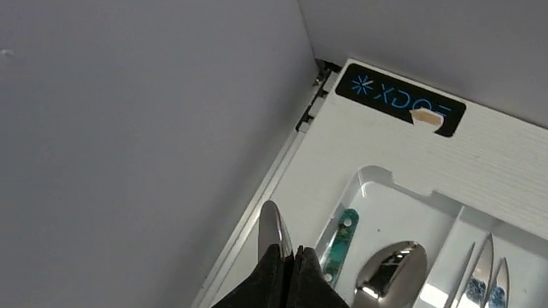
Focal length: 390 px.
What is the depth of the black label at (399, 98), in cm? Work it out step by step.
Real span ≈ 10.8 cm
Endpoints: (343, 77), (458, 121)
Span in the image = √((458 - 343)² + (121 - 77)²) = 123 px
Depth = focal length · real span / span in the image = 390 · 10.8 / 123 = 34.2 cm
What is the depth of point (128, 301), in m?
0.282
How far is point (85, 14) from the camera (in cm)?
16.6
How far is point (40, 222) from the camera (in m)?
0.190
